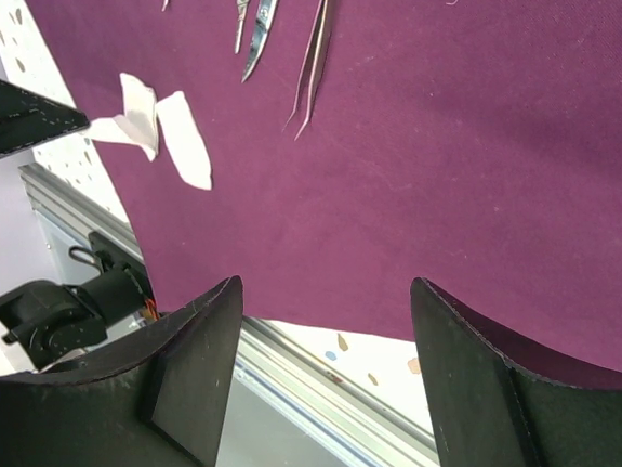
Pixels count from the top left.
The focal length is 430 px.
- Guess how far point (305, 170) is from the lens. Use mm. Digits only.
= 291
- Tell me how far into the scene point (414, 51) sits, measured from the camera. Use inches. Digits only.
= 8.2
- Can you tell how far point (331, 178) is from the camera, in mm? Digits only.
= 279
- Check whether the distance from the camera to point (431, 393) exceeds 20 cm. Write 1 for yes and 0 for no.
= 0
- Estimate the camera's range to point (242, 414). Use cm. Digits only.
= 54.1
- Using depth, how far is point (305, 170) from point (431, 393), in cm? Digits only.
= 19.7
